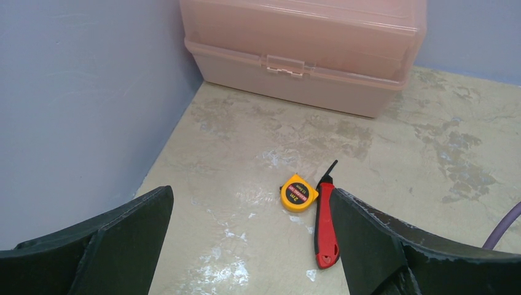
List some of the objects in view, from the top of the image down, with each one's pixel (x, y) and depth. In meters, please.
- pink plastic storage box: [354, 56]; 0.437 m
- yellow tape measure: [297, 195]; 0.457 m

